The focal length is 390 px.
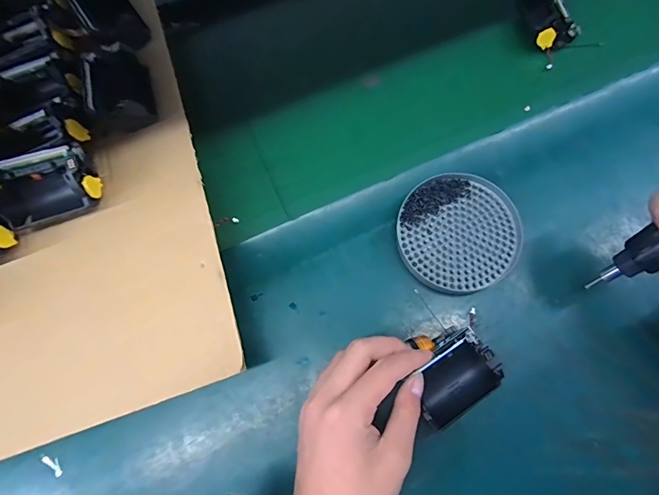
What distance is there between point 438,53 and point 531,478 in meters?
0.450

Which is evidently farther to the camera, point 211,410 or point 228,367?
point 211,410

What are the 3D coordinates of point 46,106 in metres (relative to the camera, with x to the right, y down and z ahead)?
(-0.227, -0.115, 0.337)

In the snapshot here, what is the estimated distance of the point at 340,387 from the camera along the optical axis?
0.918 ft

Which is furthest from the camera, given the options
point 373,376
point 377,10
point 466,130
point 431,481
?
point 377,10

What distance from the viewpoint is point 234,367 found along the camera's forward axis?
30.5 centimetres

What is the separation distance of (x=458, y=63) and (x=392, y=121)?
108 millimetres

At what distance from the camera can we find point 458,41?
46.0cm

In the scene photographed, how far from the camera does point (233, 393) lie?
34.9 centimetres

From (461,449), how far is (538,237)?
0.207 metres

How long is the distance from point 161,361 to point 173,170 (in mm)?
167

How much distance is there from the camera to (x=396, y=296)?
368mm

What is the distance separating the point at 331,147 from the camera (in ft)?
1.432

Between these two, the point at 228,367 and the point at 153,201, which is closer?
the point at 228,367

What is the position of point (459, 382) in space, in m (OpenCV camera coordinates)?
(0.112, 0.115, 0.331)

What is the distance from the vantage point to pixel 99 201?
36.1 centimetres

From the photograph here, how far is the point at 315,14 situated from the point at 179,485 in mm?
539

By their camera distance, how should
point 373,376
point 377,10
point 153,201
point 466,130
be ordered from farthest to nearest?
point 377,10 → point 466,130 → point 153,201 → point 373,376

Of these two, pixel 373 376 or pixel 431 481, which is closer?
pixel 373 376

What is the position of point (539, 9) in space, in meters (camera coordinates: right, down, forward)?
(0.244, -0.276, 0.434)

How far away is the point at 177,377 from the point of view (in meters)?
0.312

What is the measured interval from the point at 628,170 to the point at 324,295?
1.109 feet

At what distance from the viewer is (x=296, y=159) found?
0.433 metres
